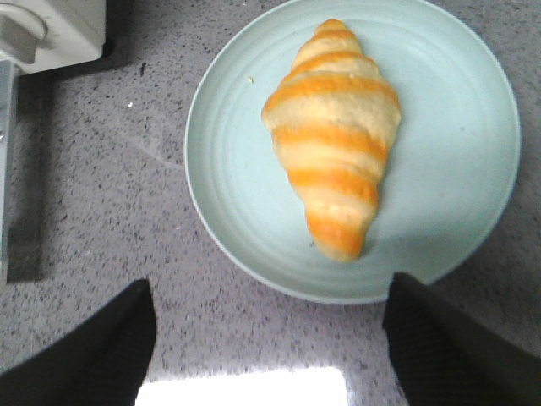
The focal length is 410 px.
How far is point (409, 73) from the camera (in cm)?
27.5
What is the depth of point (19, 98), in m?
0.343
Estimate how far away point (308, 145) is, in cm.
23.7
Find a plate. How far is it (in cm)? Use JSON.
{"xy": [445, 188], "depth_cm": 25.3}
